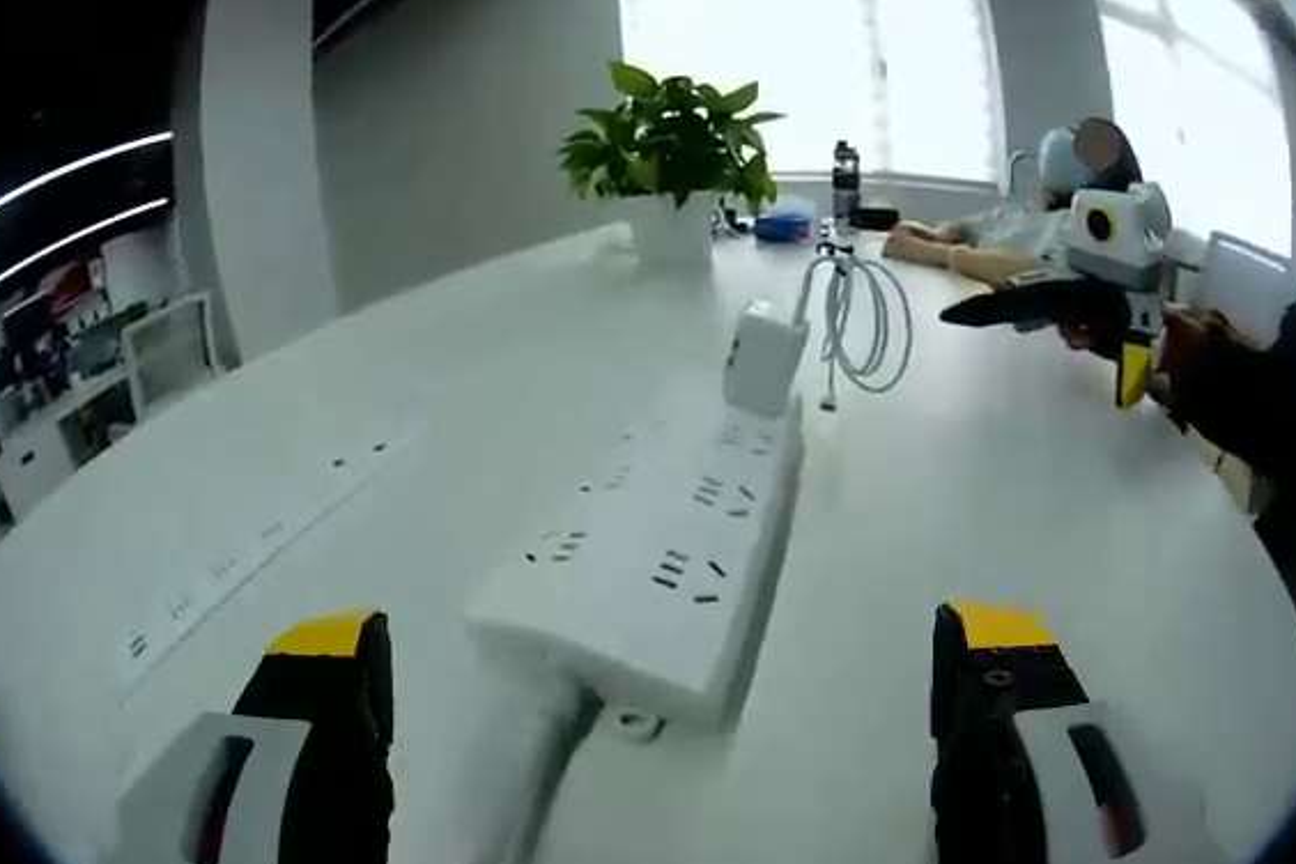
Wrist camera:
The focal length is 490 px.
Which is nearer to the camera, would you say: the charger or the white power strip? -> white power strip
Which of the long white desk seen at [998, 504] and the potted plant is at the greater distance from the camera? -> potted plant
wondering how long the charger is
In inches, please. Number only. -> 2.1
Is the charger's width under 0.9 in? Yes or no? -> No.
